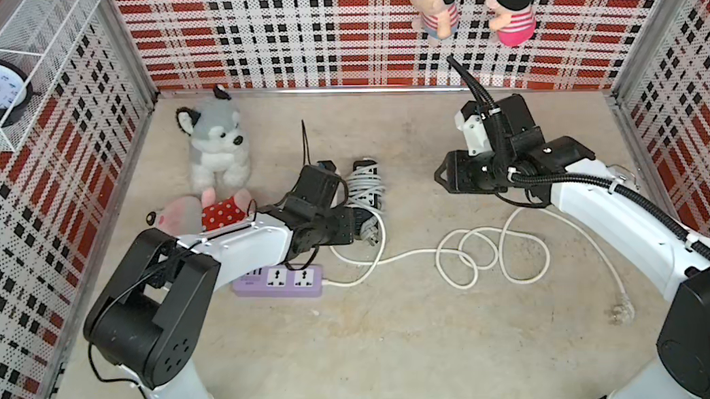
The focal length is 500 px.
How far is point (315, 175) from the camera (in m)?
0.750
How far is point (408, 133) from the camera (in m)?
1.160
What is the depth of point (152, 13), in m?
1.098
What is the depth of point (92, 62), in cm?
104.1
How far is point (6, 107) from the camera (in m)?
0.646
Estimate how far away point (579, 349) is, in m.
0.854
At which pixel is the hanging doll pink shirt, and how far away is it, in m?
(510, 8), 0.984 m
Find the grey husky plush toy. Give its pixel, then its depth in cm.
(219, 162), 99.7 cm
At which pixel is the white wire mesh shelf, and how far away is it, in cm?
(56, 3), 76.2 cm
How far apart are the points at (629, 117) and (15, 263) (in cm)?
132.5
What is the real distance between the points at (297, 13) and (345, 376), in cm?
74.8
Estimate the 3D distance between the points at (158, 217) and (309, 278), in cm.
31.0
